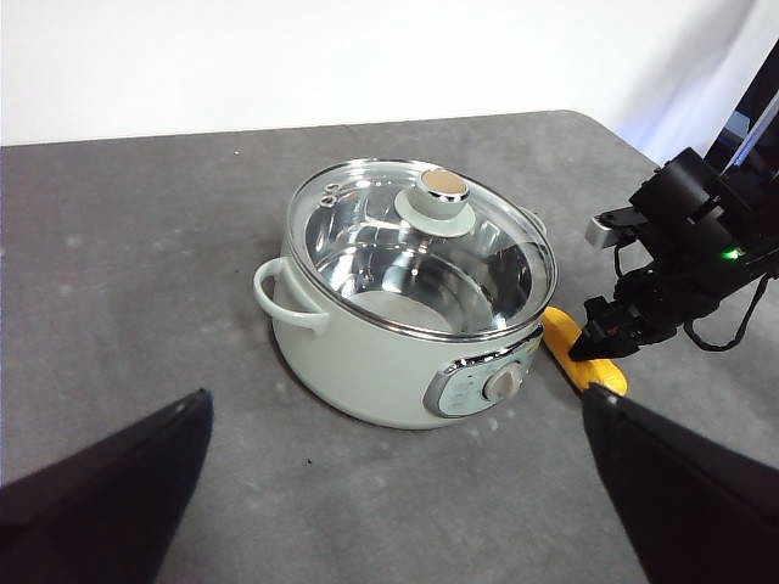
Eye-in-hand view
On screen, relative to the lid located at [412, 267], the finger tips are lower.
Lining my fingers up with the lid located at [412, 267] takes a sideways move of 1.4 cm to the right.
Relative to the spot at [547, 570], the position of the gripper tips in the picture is higher.
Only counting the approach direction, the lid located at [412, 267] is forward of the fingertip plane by 43.2 cm.
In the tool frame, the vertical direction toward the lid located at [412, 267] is down.
